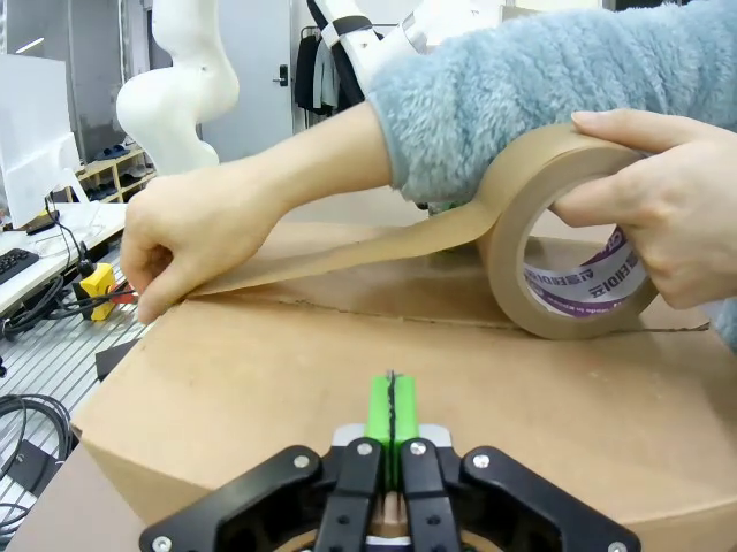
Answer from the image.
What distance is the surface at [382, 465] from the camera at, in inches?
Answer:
4.2 inches
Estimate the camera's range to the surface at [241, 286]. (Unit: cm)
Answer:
23.6 centimetres
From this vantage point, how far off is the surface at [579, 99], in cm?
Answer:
19.2 centimetres
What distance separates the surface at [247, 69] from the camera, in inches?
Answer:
133.3 inches
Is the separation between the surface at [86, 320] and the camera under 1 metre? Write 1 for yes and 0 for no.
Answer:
1
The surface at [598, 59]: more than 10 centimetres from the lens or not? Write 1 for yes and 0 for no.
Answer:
1
